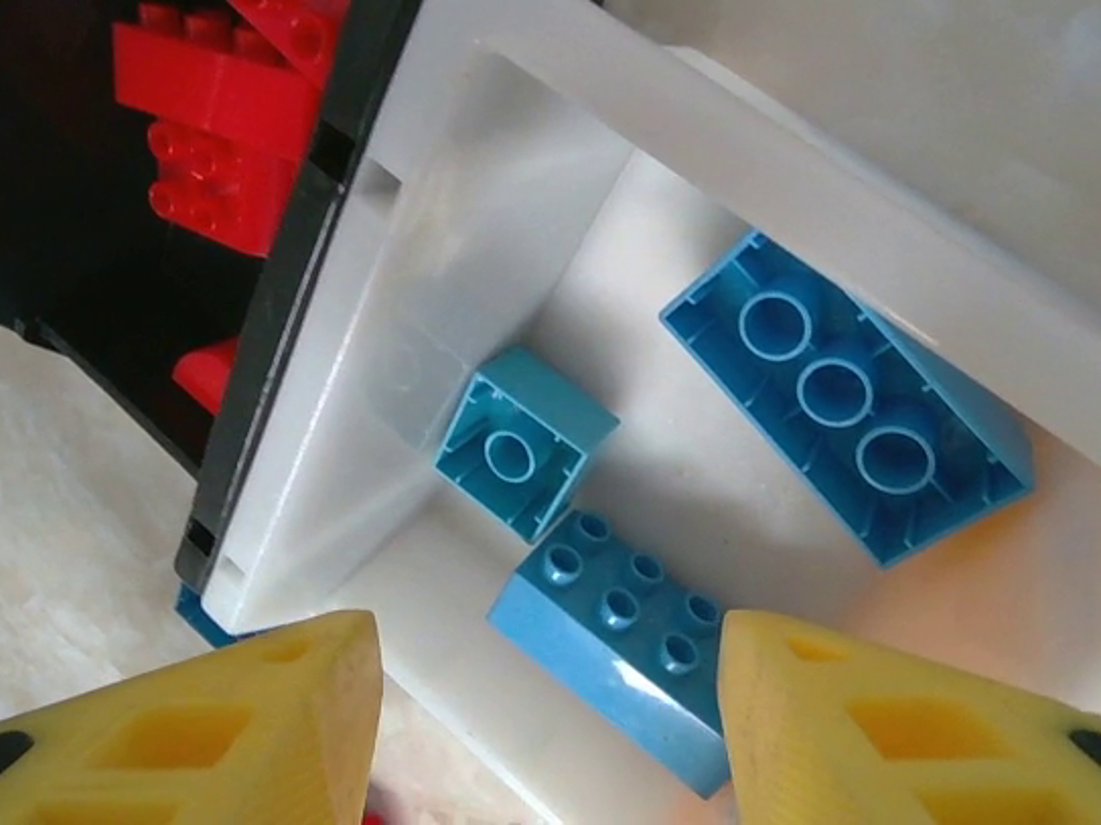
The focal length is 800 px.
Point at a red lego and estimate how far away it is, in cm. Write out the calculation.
Location: (205, 73)
Edges: (197, 128), (232, 24)
Apparent span = √((232 − 197)² + (128 − 24)²) = 110 px
Real span ≈ 2.5 cm
Distance from the camera = focal length × real span ÷ apparent span = 800 × 2.5 ÷ 110 = 18.2 cm
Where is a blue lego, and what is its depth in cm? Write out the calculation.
Location: (907, 448)
Edges: (732, 251), (974, 518)
Apparent span = √((974 − 732)² + (518 − 251)²) = 360 px
Real span ≈ 6.2 cm
Distance from the camera = focal length × real span ÷ apparent span = 800 × 6.2 ÷ 360 = 13.8 cm
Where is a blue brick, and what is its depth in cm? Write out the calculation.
Location: (526, 434)
Edges: (478, 500), (564, 380)
Apparent span = √((564 − 478)² + (500 − 380)²) = 148 px
Real span ≈ 3.6 cm
Distance from the camera = focal length × real span ÷ apparent span = 800 × 3.6 ÷ 148 = 19.5 cm
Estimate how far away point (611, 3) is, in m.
0.166
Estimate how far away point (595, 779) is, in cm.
19.2
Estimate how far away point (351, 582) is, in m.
0.204
